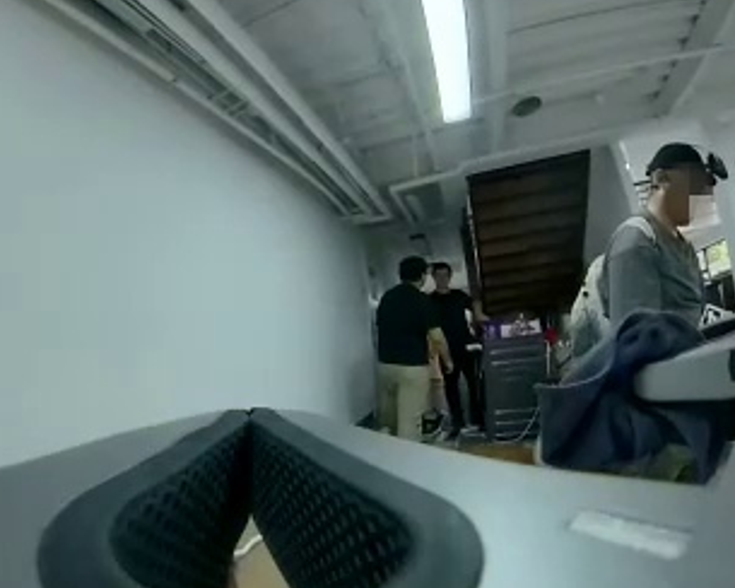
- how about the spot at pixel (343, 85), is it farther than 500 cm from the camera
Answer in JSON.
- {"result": false}
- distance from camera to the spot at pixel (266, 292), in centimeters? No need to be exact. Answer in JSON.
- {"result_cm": 222}
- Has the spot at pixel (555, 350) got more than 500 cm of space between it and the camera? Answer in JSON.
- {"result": false}
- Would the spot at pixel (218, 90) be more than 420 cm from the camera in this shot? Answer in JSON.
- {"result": false}
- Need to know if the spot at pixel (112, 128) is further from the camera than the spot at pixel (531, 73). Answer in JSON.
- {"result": false}
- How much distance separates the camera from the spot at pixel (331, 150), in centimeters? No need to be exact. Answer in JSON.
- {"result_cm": 235}
